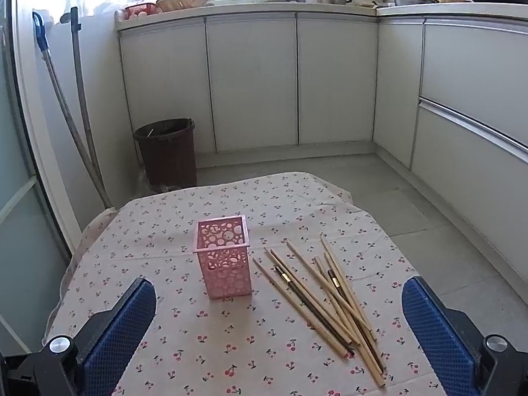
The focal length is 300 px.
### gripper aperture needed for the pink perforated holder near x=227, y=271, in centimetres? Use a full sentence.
To grasp the pink perforated holder near x=227, y=271, the gripper must open about 6.9 cm.

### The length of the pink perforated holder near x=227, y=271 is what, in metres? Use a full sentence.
At full length, the pink perforated holder near x=227, y=271 measures close to 0.121 m.

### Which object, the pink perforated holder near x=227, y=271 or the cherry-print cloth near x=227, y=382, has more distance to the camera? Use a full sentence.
Seen from the camera, of the pink perforated holder near x=227, y=271 and the cherry-print cloth near x=227, y=382 the further one is the pink perforated holder.

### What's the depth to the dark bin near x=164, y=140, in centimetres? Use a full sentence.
The dark bin near x=164, y=140 has a depth from the camera of 108.8 cm.

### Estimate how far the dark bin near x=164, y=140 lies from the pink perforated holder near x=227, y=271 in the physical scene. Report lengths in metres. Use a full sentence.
In the real scene, the pink perforated holder near x=227, y=271 and the dark bin near x=164, y=140 are separated by 0.826 m, point to point.

